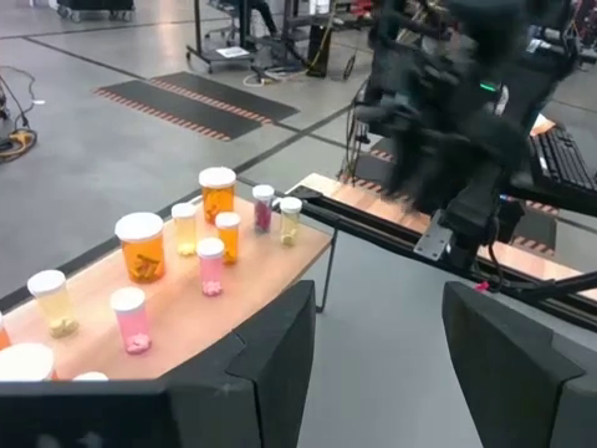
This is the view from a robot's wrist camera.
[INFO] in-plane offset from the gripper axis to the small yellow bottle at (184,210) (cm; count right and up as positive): (-19.2, -8.2)
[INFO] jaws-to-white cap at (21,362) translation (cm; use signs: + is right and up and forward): (-23.3, -12.5, +12.9)
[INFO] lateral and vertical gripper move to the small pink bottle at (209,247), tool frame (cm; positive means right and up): (-14.9, -10.4)
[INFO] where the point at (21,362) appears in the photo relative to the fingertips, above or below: below
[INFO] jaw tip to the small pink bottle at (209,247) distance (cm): 33.7
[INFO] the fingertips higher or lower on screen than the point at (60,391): higher
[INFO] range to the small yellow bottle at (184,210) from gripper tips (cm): 39.6
